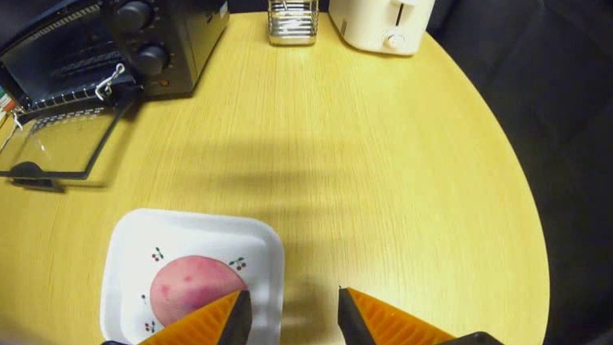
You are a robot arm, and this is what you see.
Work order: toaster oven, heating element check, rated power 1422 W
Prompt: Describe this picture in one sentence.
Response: Two orange and black gripper fingers reach over a light wooden table that holds a white dish with a pink rounded item on it, an open black toaster oven, a metal wire holder and a cream toaster.

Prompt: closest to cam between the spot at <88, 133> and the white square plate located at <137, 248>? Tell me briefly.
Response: It looks like the white square plate located at <137, 248> is nearer.

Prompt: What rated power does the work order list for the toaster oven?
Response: The work order lists a rated power of 1422 W.

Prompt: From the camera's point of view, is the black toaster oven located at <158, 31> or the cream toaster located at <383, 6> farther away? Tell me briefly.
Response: Farther: the cream toaster

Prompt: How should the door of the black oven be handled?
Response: Move it gently by its handle and avoid pressing on the glass.

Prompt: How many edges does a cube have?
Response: Twelve edges

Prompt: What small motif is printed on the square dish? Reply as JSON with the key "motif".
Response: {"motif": "cherries"}

